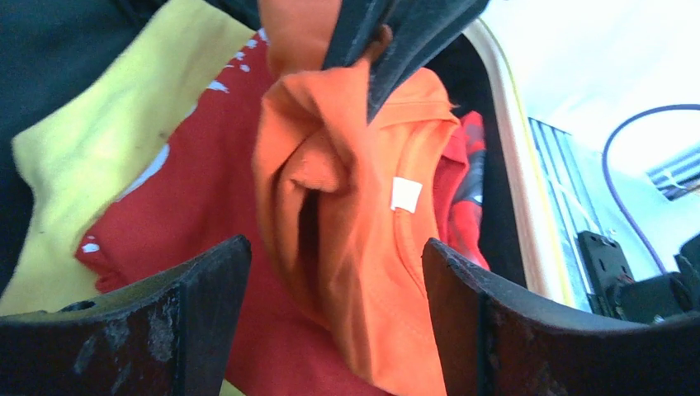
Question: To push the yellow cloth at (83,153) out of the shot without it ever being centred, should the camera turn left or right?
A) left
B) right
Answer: B

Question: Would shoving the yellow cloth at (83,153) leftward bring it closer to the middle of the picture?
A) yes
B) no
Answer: B

